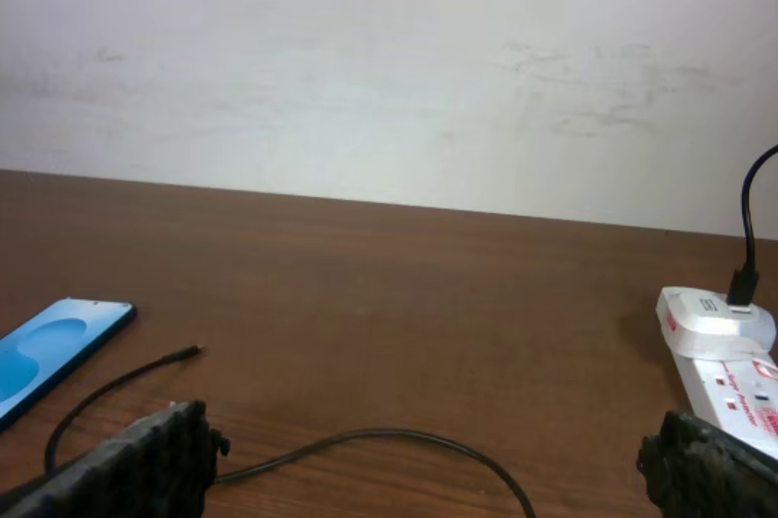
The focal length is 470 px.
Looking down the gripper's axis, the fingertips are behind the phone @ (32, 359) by twenty-one centimetres.
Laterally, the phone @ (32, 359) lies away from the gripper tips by thirty centimetres left.
